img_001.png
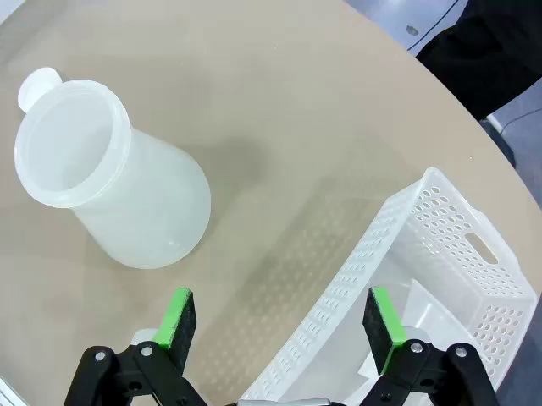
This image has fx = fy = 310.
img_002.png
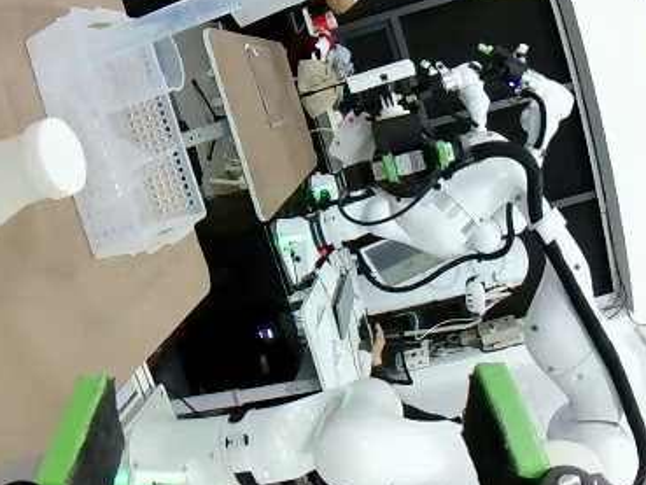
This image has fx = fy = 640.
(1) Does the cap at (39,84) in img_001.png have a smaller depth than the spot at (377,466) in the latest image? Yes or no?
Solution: yes
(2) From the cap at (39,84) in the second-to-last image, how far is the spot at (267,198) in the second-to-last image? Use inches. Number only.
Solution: 10.6
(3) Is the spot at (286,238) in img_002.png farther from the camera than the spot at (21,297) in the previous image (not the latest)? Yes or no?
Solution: yes
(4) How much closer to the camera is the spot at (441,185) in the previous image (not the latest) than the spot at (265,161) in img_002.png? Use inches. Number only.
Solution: 70.8
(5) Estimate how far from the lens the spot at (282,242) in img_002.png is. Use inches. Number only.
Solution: 77.4
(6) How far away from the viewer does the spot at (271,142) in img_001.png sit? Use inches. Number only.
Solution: 10.8
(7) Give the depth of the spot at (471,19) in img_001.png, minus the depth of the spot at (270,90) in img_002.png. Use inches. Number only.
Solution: -71.2
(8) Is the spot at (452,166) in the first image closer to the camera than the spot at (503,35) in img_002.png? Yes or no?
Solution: yes
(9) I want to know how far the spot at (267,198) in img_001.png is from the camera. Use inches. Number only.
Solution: 10.5
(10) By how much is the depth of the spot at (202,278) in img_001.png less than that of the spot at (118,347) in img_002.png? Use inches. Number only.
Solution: 17.8
